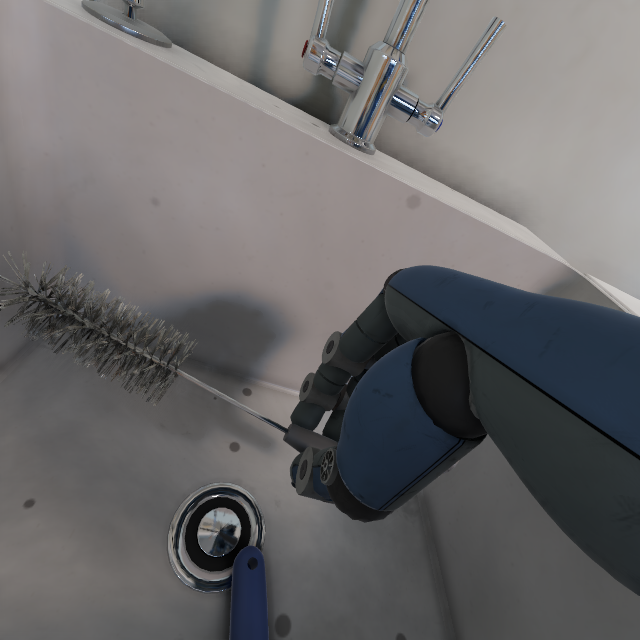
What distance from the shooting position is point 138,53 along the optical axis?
245 mm

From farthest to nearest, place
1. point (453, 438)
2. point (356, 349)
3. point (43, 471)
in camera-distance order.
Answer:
1. point (43, 471)
2. point (356, 349)
3. point (453, 438)

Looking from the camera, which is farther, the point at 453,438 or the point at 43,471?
the point at 43,471

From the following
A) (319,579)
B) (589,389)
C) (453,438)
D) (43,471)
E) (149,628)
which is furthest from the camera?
(319,579)

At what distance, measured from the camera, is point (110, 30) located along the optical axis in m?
0.245

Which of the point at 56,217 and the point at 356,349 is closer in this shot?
the point at 356,349

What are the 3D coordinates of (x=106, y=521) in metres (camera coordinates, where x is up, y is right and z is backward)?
(-0.175, -0.186, -0.278)

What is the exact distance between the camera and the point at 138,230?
1.069 ft

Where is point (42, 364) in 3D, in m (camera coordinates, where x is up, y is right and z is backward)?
(-0.049, -0.303, -0.350)

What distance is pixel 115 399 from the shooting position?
355 millimetres

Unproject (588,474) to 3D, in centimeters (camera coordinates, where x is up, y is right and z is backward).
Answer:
(-3.1, 5.5, -6.5)

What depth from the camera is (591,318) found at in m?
0.082

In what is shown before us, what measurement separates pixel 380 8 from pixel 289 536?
21.40 inches

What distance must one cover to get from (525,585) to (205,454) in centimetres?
32.8

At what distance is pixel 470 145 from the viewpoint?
39.8cm

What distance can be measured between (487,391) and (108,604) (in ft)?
1.066

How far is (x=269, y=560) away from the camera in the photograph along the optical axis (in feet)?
1.006

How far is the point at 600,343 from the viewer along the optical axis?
0.073 m

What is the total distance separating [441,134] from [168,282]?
1.213 ft

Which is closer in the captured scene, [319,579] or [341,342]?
[341,342]

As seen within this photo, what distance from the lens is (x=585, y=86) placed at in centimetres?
35.9

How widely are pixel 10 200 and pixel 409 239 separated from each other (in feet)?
1.203

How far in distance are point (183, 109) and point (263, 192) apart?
0.089 meters
